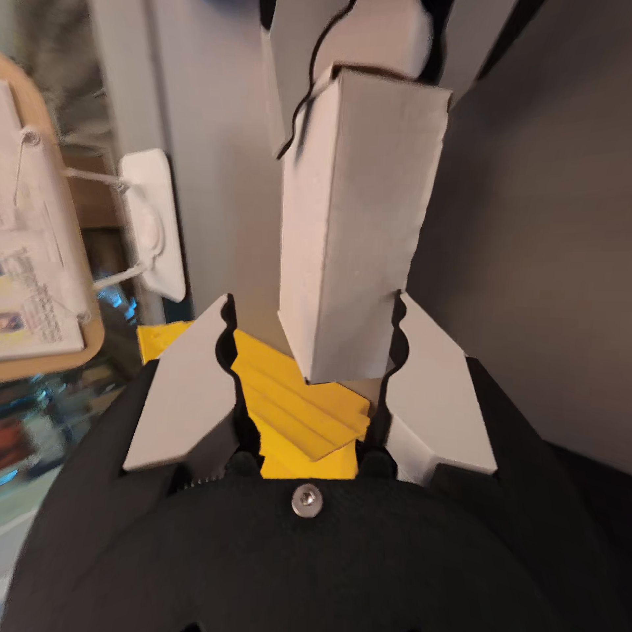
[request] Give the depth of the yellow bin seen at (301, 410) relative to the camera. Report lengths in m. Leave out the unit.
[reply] 0.232
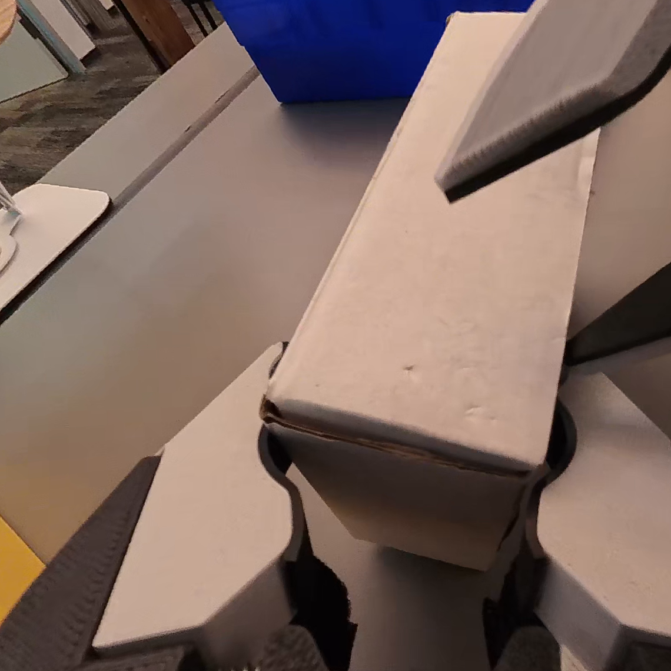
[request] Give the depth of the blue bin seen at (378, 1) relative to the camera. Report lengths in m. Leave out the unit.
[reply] 0.332
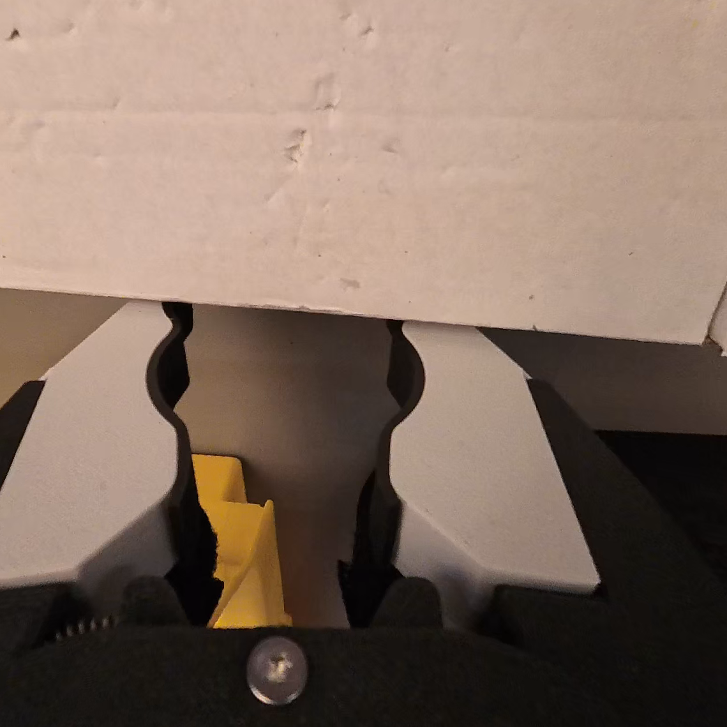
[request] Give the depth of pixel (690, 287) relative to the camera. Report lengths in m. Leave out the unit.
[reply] 0.096
